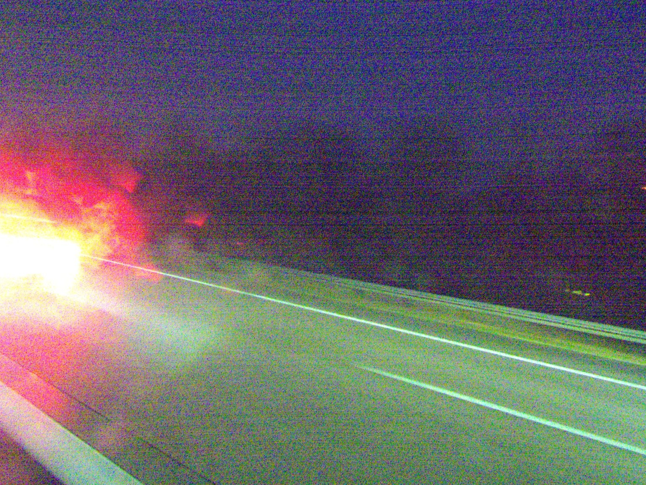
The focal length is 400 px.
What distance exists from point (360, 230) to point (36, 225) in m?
18.0

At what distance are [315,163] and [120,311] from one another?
67.9 feet

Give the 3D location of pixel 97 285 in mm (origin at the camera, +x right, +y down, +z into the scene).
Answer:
(-3881, 730, 7117)

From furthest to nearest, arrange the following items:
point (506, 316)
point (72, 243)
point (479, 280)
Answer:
1. point (479, 280)
2. point (506, 316)
3. point (72, 243)

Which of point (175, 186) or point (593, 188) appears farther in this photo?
point (175, 186)

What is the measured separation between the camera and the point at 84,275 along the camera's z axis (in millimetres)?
6967

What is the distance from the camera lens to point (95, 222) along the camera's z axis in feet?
126

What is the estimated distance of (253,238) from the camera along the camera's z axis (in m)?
30.4

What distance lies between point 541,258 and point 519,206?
422 centimetres

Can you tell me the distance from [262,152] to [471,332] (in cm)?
1958

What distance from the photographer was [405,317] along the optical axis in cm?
1238

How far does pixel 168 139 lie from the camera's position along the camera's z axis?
30.7 m

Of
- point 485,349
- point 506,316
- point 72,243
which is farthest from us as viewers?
point 506,316

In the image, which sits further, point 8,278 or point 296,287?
point 296,287

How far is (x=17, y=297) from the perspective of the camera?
22.8 feet

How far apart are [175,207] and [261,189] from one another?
1062cm

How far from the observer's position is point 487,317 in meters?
13.2

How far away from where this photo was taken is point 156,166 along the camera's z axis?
3039 cm

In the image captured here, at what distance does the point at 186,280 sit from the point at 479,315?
33.3ft

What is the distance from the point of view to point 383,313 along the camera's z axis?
1266cm

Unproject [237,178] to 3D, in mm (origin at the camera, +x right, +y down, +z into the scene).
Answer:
(-5820, -4232, 27897)

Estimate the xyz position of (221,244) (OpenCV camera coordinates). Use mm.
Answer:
(-6597, 121, 26500)

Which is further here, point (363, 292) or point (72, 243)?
point (363, 292)
